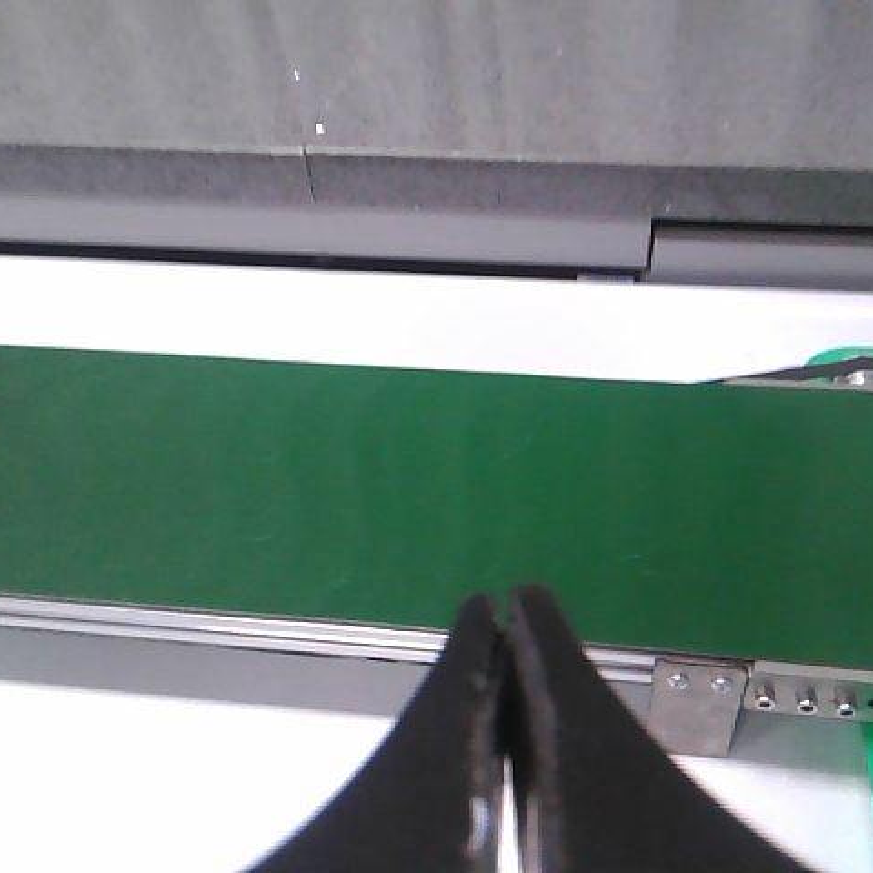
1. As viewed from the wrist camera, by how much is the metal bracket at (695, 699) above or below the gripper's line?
145 mm down
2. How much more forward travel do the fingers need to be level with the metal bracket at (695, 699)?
176 mm
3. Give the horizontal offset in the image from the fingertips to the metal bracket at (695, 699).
71 mm right
